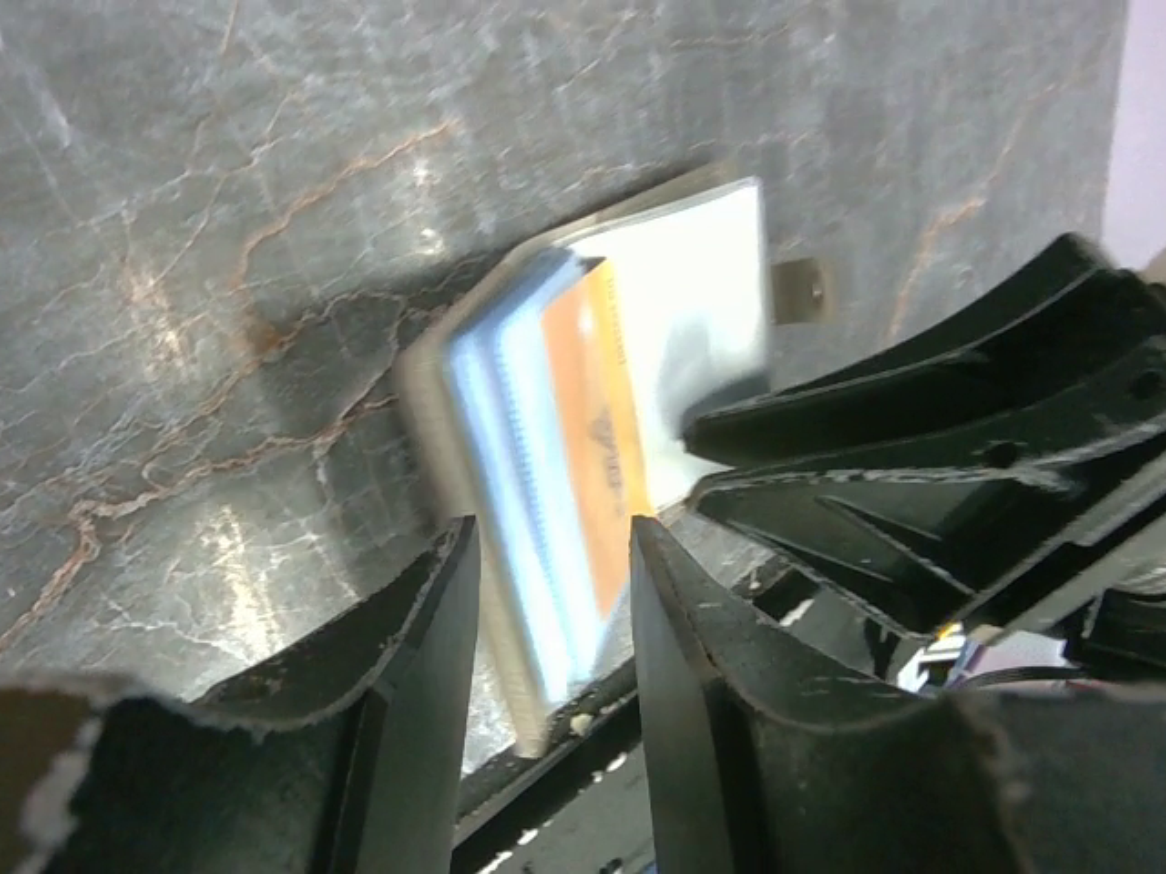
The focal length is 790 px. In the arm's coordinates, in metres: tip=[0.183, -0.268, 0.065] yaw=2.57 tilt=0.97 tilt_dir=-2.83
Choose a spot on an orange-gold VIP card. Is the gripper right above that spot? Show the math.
Orange-gold VIP card: at (582, 326)
Spot straight below the gripper: (392, 484)
Error right in the picture ≈ 0.041 m
Error up in the picture ≈ 0.037 m
Picture right, in the arm's axes = (cos(yaw), sin(yaw)) = (cos(2.57), sin(2.57)) = (-0.841, 0.541)
Picture up, in the arm's axes = (-sin(yaw), cos(yaw)) = (-0.541, -0.841)
Move = error right × picture right + error up × picture up = 0.041 × (-0.841, 0.541) + 0.037 × (-0.541, -0.841) = (-0.054, -0.009) m
New position = tip + move = (0.183, -0.268) + (-0.054, -0.009) = (0.129, -0.277) m
Distance to move = √((-0.054)² + (-0.009)²) = 0.055 m
Lined up (within 0.02 m)? 0.055 ≥ 0.02, so no
